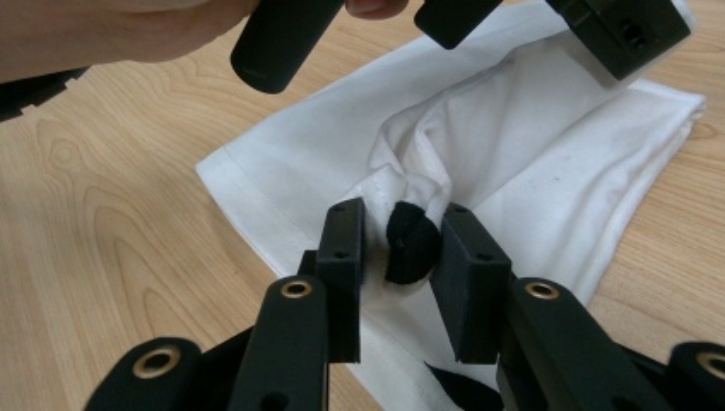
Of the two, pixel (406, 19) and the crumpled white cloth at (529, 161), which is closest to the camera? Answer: crumpled white cloth at (529, 161)
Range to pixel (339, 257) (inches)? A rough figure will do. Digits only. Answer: 3
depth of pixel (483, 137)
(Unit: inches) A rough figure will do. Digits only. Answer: 5
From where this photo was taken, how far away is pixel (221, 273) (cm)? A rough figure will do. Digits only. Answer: 18
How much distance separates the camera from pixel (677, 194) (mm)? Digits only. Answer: 148
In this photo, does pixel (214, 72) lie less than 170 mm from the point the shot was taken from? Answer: nope
